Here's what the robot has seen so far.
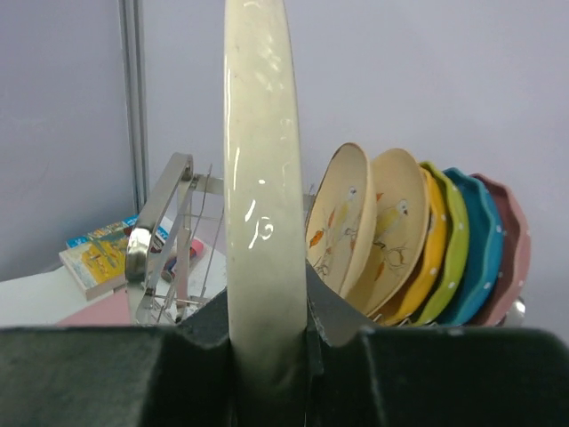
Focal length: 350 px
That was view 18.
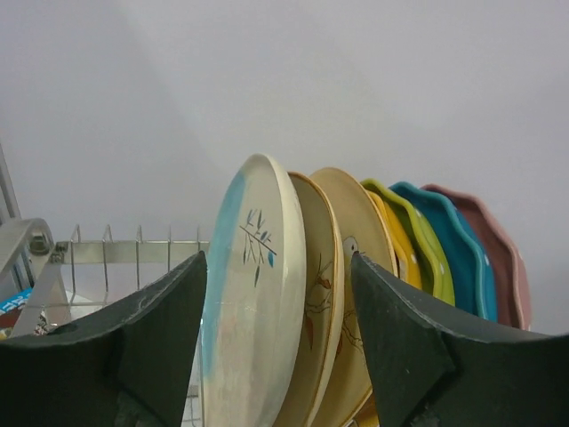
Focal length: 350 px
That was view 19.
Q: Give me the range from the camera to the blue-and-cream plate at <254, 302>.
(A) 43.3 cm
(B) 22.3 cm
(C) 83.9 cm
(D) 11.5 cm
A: B
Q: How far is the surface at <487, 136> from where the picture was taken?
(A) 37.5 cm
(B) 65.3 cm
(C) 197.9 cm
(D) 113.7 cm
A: A
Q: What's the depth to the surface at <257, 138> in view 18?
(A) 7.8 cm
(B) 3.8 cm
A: A
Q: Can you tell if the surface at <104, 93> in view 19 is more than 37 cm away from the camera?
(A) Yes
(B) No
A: A
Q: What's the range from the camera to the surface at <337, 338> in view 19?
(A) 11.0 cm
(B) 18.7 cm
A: B
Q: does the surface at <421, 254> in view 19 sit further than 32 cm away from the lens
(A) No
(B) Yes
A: A
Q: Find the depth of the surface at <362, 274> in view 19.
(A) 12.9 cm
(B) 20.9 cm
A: A
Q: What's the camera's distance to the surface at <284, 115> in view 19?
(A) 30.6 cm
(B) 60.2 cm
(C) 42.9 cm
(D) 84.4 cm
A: C
